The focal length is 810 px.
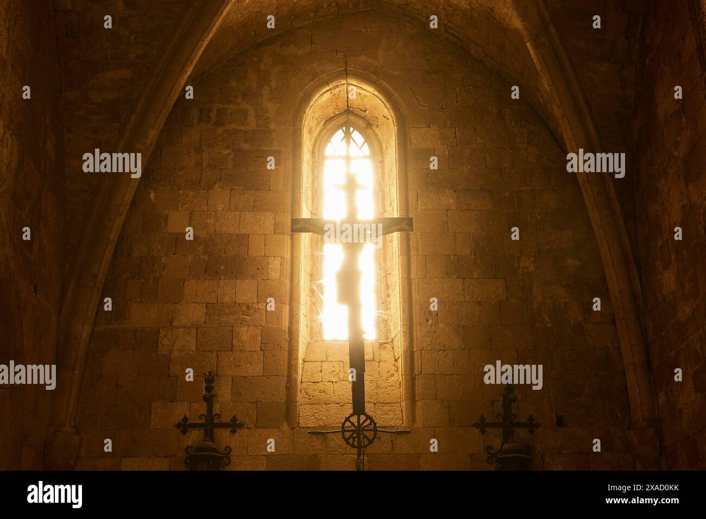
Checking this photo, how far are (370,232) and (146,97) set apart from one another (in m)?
2.53

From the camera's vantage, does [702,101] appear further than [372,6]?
No

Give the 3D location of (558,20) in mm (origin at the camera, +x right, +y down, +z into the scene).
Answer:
(1918, -2232, 7516)

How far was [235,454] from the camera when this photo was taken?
7.08 metres

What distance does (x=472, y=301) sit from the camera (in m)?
7.70

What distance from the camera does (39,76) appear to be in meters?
6.98

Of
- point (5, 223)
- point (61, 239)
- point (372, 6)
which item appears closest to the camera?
point (5, 223)

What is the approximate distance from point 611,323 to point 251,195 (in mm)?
3710

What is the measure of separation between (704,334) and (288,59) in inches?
194

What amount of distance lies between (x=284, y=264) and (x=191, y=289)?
91 cm

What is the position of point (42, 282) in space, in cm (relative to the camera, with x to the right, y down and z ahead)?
(-264, 20, 685)

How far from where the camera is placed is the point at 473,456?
712cm

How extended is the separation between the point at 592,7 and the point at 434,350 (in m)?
3.52

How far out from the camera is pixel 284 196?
8023 millimetres

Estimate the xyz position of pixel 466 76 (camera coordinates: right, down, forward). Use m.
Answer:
(1.21, -1.95, 8.58)

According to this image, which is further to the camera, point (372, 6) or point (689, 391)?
point (372, 6)

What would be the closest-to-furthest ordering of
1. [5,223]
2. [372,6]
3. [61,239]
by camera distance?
[5,223] → [61,239] → [372,6]

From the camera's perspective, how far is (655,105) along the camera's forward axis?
733 cm

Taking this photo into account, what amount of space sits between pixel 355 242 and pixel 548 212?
2.39m

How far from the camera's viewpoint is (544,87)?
7938mm

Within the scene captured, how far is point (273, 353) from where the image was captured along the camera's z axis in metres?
7.45

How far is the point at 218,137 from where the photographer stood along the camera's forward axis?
8266mm

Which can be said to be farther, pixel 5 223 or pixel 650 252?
pixel 650 252
